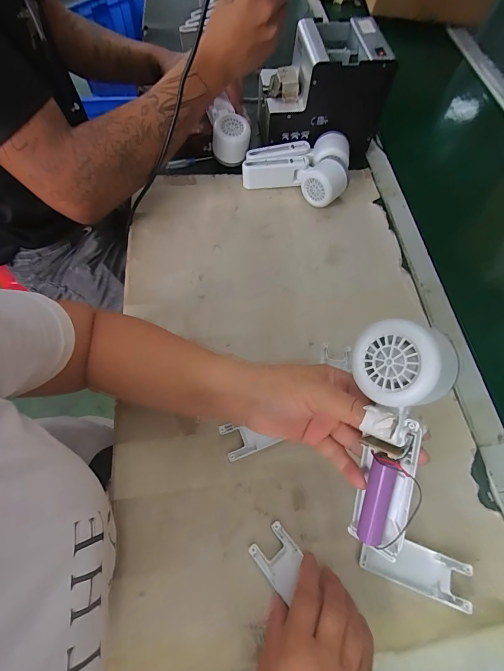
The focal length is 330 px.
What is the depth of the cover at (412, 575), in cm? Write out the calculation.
Opposite edges: (359, 557), (472, 603)
True size: about 11.6 cm
Size in pixels = sqrt((472 - 359)^2 + (603 - 557)^2) = 122 px
Distance = focal length * true size / size in pixels = 330 * 11.6 / 122 = 31.4 cm
